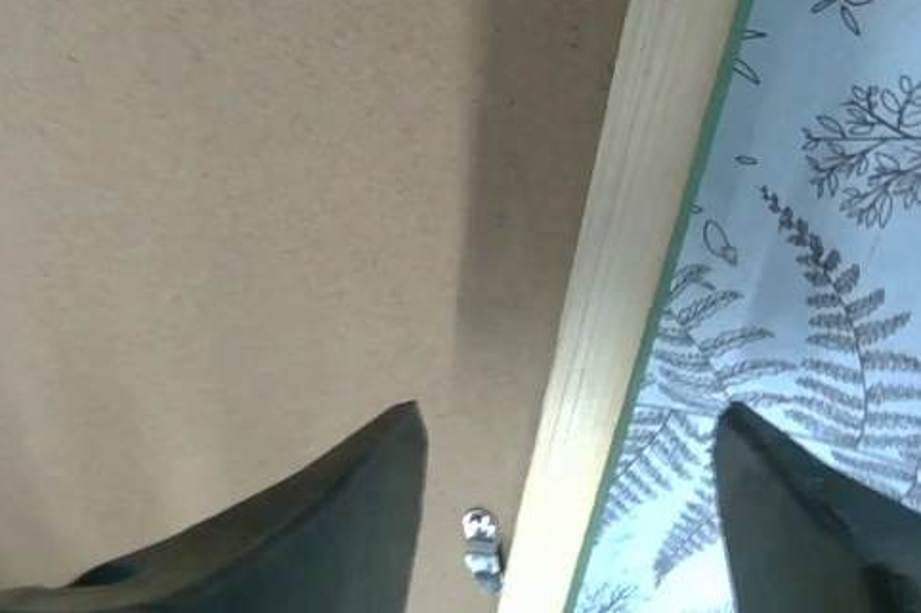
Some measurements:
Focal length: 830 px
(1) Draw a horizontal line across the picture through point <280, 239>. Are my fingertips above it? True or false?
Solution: False.
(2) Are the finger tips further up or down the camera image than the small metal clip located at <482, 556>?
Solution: Up.
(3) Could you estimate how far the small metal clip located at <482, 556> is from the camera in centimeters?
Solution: Roughly 20.5 centimetres.
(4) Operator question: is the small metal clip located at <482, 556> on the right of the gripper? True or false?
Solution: False.
